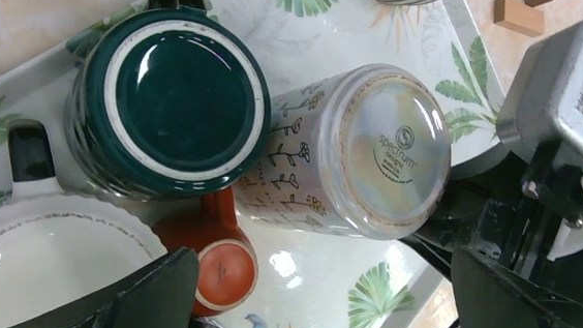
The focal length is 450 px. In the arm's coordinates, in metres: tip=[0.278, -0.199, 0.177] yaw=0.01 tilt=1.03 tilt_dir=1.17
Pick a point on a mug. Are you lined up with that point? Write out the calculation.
Mug: pixel (167, 103)
Spot straight below the gripper: (215, 244)
Offset right in the image ≈ -0.033 m
Offset up in the image ≈ 0.062 m
Image right, in the arm's axes = (cos(yaw), sin(yaw)) = (cos(0.01), sin(0.01)) = (1.000, 0.010)
Image up, in the arm's axes = (-sin(yaw), cos(yaw)) = (-0.010, 1.000)
Move = offset right * image right + offset up * image up = -0.033 * (1.000, 0.010) + 0.062 * (-0.010, 1.000) = (-0.034, 0.062) m
Target = tip + move = (0.278, -0.199) + (-0.034, 0.062) = (0.244, -0.137) m
Length of the move = sqrt((-0.034)^2 + 0.062^2) = 0.071 m
Lined up (within 0.02 m)? 0.071 >= 0.02, so no
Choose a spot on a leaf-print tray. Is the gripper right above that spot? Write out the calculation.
Leaf-print tray: pixel (343, 290)
Spot straight below the gripper: (215, 244)
Offset right in the image ≈ 0.128 m
Offset up in the image ≈ -0.042 m
Image right, in the arm's axes = (cos(yaw), sin(yaw)) = (cos(0.01), sin(0.01)) = (1.000, 0.010)
Image up, in the arm's axes = (-sin(yaw), cos(yaw)) = (-0.010, 1.000)
Move = offset right * image right + offset up * image up = 0.128 * (1.000, 0.010) + (-0.042) * (-0.010, 1.000) = (0.128, -0.041) m
Target = tip + move = (0.278, -0.199) + (0.128, -0.041) = (0.406, -0.240) m
Length of the move = sqrt(0.128^2 + (-0.041)^2) = 0.134 m
Lined up (within 0.02 m)? 0.134 >= 0.02, so no
